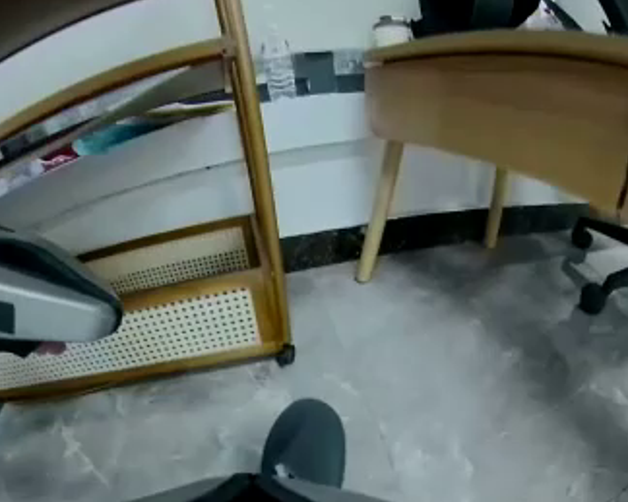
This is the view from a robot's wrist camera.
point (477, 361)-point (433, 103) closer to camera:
Point (433, 103).
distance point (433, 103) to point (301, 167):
33.1 centimeters.
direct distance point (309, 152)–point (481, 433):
60.8 centimeters.
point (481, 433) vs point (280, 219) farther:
Point (280, 219).
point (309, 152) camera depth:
65.5 centimeters.
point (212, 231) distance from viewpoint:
65.3 centimeters.
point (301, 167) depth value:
66.5 centimeters.
